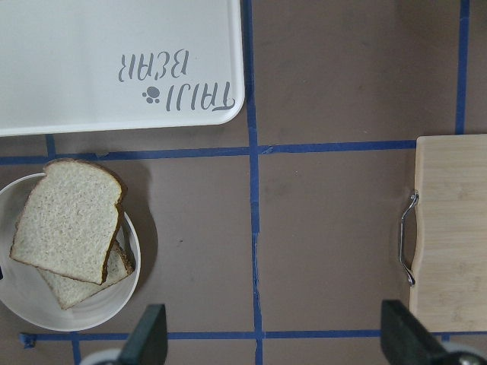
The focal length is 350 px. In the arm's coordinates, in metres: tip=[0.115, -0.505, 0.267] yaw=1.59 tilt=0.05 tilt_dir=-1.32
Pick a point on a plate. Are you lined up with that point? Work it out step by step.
Plate: at (30, 303)
Where the gripper would land: (266, 207)
Error right in the image ~ -0.306 m
Error up in the image ~ -0.123 m
Image right, in the arm's axes = (cos(yaw), sin(yaw)) = (cos(1.59), sin(1.59)) = (-0.019, 1.000)
Image up, in the arm's axes = (-sin(yaw), cos(yaw)) = (-1.000, -0.019)
Move = error right * image right + error up * image up = -0.306 * (-0.019, 1.000) + (-0.123) * (-1.000, -0.019) = (0.129, -0.304) m
New position = tip + move = (0.115, -0.505) + (0.129, -0.304) = (0.244, -0.809) m
Distance to move = sqrt(0.129**2 + (-0.304)**2) = 0.330 m
Lined up (within 0.02 m)? 0.330 >= 0.02, so no
